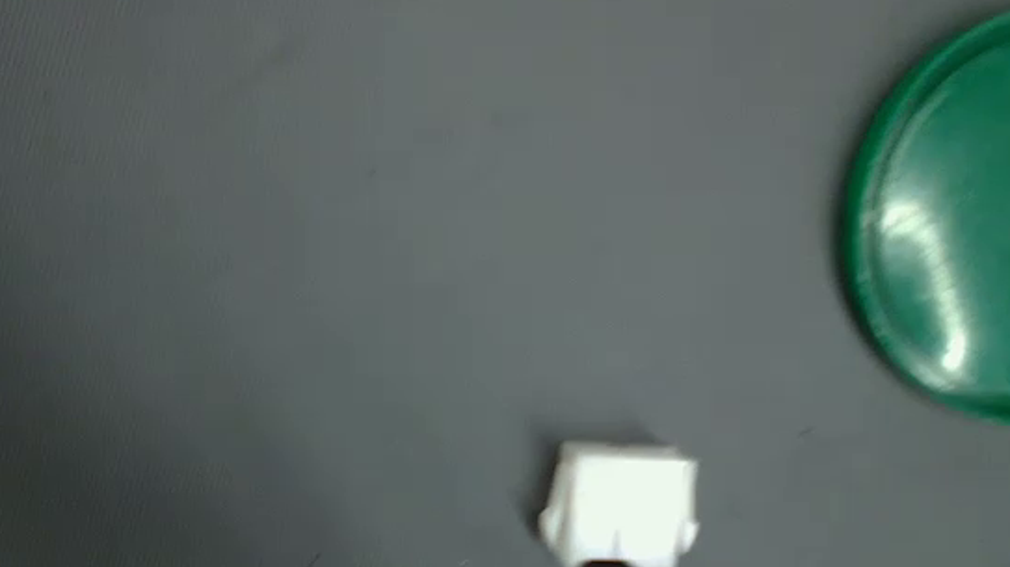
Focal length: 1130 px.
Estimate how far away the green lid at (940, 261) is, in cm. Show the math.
Physical size: about 7.3 cm
Edges: (940, 49), (940, 398)
Size in pixels = 398 - 49 = 349 px
Distance from the camera = focal length * physical size / size in pixels = 1130 * 7.3 / 349 = 23.6 cm
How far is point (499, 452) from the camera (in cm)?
22.9
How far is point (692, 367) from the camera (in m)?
0.235
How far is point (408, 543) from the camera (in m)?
0.229
